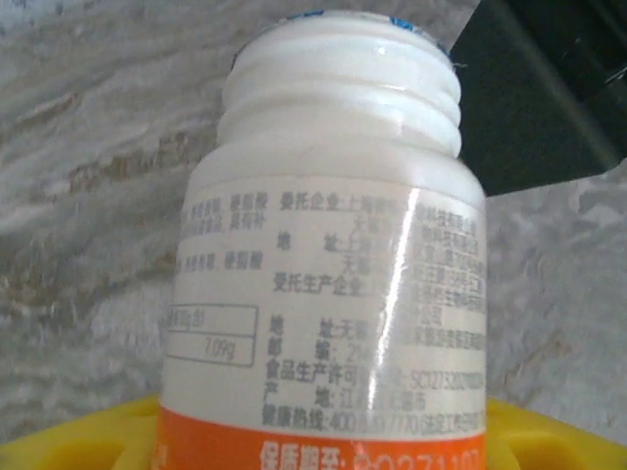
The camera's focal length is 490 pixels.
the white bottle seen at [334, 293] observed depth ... 0.053 meters
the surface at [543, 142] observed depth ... 0.141 meters
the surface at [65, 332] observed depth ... 0.273 meters
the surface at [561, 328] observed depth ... 0.314 meters
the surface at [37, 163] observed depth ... 0.348 meters
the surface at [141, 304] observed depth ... 0.289 meters
